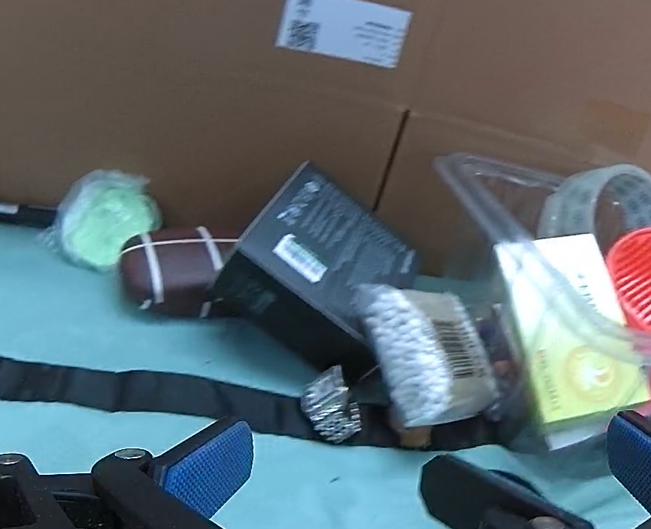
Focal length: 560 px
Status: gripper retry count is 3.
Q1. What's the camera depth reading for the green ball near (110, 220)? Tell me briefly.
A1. The green ball near (110, 220) lies at roughly 37.3 cm from the camera.

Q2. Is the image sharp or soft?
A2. Slightly soft and blurry

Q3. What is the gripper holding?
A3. Nothing

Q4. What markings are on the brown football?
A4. White stripes and a seam line

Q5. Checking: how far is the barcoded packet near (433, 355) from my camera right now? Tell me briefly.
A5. From the viewpoint of this photo, the barcoded packet near (433, 355) is 28.6 cm away.

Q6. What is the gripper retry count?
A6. The gripper retry count is 3.

